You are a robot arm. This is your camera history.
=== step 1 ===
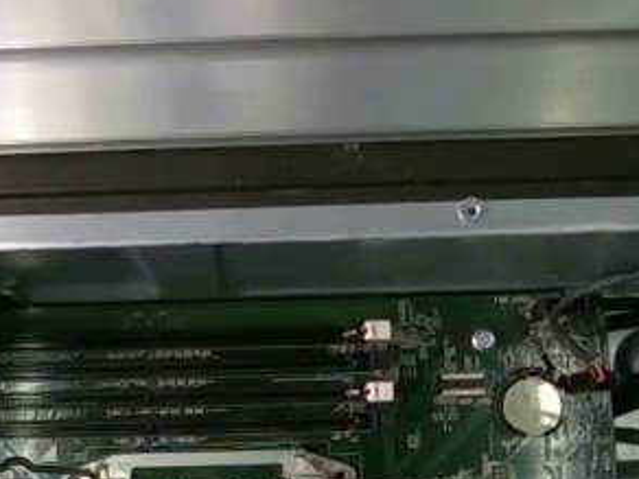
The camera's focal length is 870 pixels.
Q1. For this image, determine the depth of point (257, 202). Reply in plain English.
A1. From the lens, point (257, 202) is about 6.5 inches away.

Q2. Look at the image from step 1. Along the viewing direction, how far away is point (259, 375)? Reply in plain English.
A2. The z-distance from the camera to point (259, 375) is 11.9 inches.

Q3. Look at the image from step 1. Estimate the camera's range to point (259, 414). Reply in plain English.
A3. Point (259, 414) has a depth from the camera of 11.8 inches.

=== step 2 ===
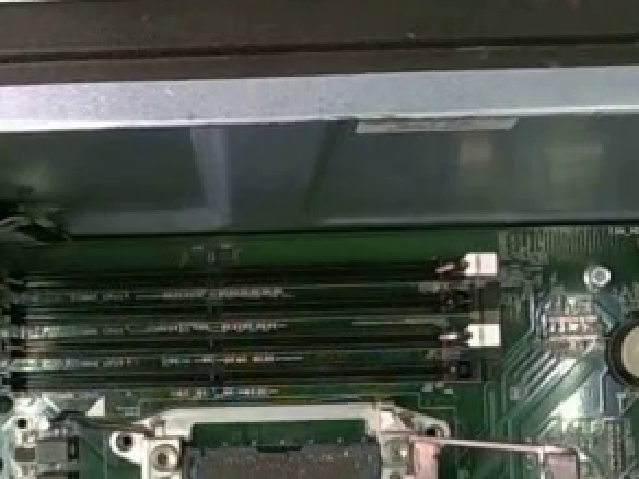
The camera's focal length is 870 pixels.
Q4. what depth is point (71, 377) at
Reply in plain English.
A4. Point (71, 377) has a depth from the camera of 10.2 inches.

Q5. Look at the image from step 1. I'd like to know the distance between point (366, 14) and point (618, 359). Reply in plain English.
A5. The distance separating point (366, 14) and point (618, 359) is roughly 6.5 inches.

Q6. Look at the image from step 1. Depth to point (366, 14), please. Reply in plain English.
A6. The picture puts point (366, 14) at a depth of 14.0 inches.

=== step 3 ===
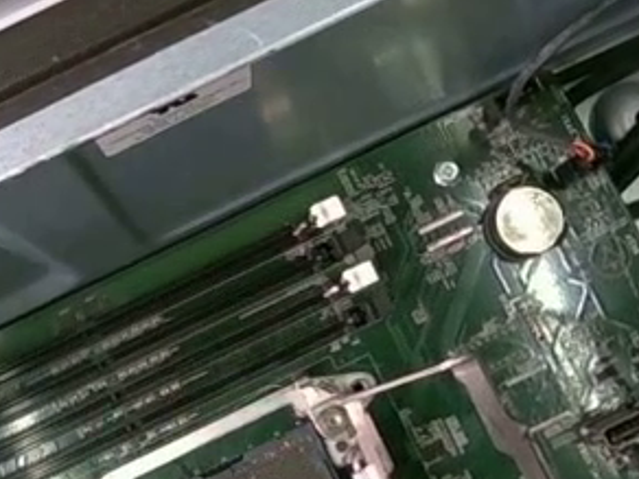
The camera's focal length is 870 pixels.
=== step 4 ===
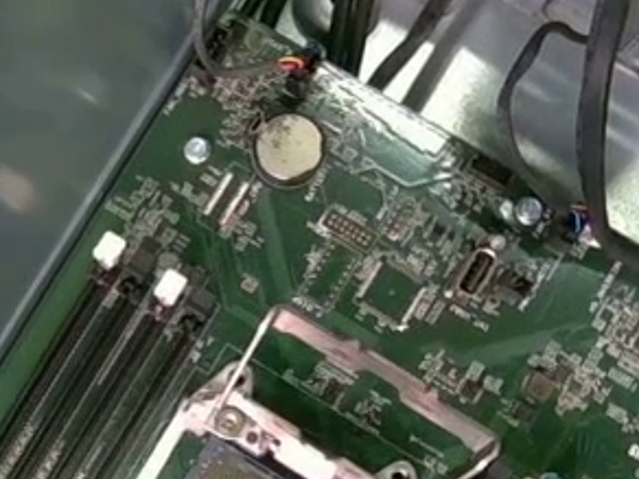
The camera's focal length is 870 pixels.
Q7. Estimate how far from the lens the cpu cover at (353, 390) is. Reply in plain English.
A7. The camera is separated from the cpu cover at (353, 390) by 10.1 inches.

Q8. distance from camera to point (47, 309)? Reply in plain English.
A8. In this image, the depth of point (47, 309) is roughly 9.9 inches.

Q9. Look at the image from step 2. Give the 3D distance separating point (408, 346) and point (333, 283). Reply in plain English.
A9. Between point (408, 346) and point (333, 283), the distance is 1.2 inches.

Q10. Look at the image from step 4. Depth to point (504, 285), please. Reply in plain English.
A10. The picture puts point (504, 285) at a depth of 10.4 inches.

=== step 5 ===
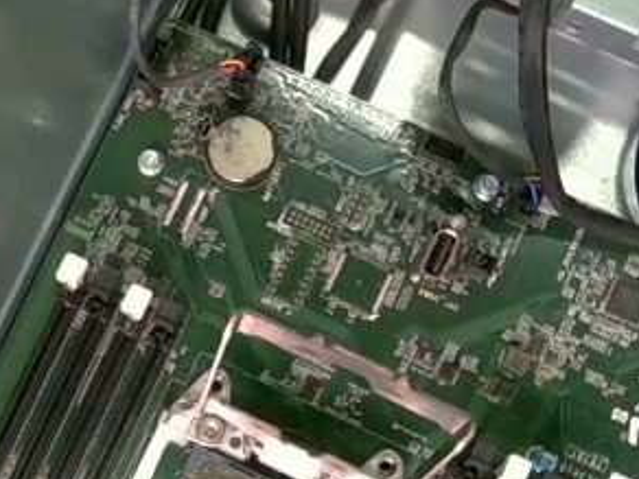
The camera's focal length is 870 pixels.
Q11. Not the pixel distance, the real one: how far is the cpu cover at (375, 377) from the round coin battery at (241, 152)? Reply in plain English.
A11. Measured point to point, the cpu cover at (375, 377) and the round coin battery at (241, 152) are 3.1 inches apart.

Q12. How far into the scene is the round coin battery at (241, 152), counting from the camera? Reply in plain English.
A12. The scene depth at the round coin battery at (241, 152) is 10.3 inches.

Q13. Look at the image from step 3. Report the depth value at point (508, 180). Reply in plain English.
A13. Looking through the camera, point (508, 180) is about 10.7 inches away.

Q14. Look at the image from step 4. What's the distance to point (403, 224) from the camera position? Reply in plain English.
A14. The z-distance from the camera to point (403, 224) is 10.4 inches.

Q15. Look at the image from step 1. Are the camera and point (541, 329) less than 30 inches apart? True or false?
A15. True.

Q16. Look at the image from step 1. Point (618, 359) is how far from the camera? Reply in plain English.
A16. The estimated depth of point (618, 359) from the camera is 13.1 inches.

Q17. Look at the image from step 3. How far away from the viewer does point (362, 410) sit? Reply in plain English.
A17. Measured from the camera, point (362, 410) is 9.5 inches away.

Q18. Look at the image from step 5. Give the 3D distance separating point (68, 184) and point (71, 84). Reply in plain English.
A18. The estimated distance from point (71, 84) to point (68, 184) is 1.7 inches.

